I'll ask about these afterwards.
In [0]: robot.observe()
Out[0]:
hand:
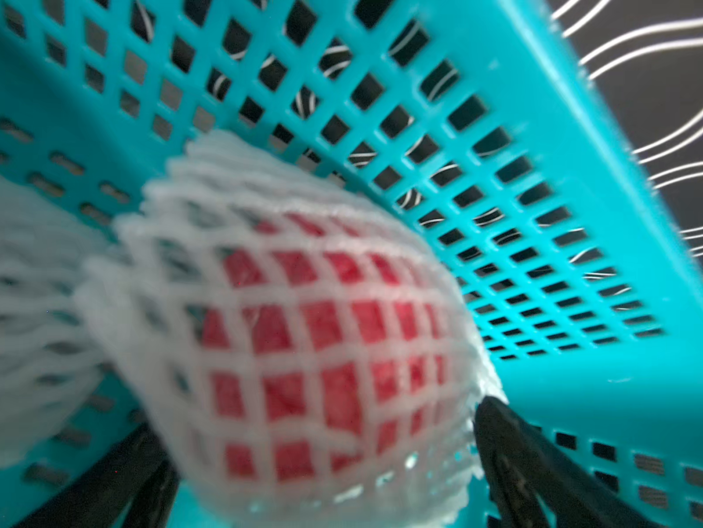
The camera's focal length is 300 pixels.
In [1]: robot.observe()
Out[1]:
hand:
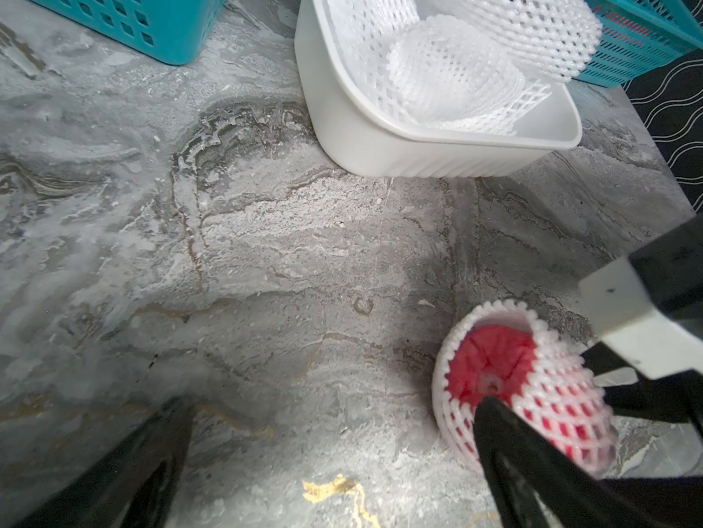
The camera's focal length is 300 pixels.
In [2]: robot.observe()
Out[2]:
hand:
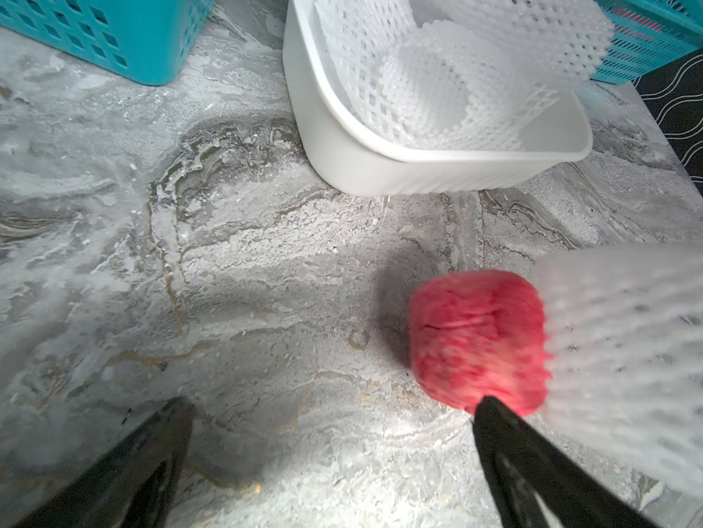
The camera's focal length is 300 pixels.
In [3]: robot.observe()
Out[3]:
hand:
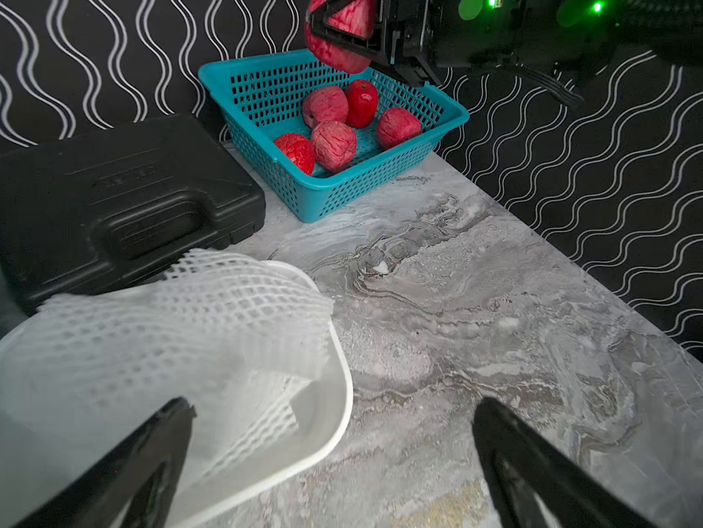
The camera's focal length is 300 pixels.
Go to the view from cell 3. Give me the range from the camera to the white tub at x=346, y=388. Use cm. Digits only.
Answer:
23.9
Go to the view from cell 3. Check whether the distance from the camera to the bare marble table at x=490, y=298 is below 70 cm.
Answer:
yes
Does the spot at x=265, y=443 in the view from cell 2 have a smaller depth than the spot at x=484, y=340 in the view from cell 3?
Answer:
yes
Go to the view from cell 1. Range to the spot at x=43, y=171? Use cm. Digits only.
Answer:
13.6
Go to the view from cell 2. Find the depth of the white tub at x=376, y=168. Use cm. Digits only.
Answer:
16.5
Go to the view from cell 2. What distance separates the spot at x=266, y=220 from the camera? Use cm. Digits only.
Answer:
17.8
